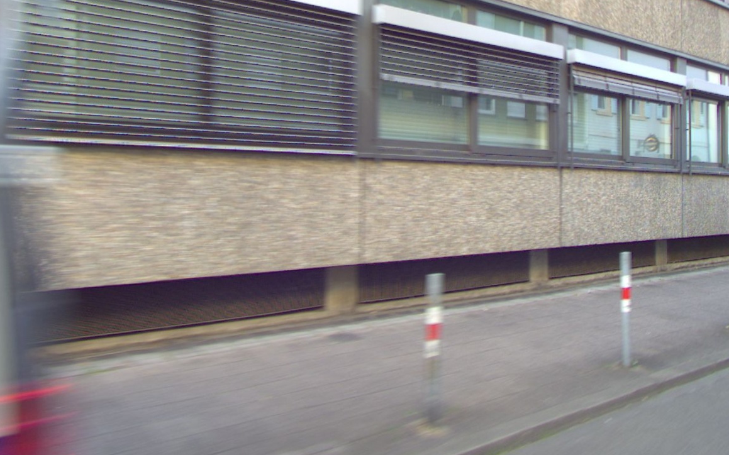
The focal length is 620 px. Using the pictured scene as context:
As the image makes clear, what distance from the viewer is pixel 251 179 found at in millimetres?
5776

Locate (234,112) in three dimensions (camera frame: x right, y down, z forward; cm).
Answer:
(-122, -104, 582)

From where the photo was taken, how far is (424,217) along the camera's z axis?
23.2 feet

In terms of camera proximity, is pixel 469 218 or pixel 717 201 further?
pixel 717 201

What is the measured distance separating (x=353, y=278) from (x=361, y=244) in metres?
0.53

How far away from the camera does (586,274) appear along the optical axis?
9.58 metres

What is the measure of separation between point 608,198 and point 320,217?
16.7 ft

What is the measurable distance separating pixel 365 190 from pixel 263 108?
1362 millimetres

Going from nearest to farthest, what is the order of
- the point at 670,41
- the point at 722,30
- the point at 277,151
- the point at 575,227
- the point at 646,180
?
the point at 277,151 → the point at 575,227 → the point at 646,180 → the point at 670,41 → the point at 722,30

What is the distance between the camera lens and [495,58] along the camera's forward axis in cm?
754

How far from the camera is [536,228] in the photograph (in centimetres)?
828

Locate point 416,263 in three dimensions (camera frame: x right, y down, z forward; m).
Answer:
(0.62, 0.41, 7.51)

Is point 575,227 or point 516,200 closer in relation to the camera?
point 516,200

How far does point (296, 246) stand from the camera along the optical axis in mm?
6077

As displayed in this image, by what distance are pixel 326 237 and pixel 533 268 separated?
12.5ft

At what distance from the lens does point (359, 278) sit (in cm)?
709

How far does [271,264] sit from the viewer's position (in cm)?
596

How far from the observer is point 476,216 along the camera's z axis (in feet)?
24.9

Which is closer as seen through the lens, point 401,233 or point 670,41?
point 401,233

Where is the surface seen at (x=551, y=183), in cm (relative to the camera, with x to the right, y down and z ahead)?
(253, -58, 843)

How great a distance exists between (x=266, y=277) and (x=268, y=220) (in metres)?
0.68

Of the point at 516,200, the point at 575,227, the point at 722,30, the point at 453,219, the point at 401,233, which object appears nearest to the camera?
the point at 401,233

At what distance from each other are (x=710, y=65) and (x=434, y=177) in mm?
6992
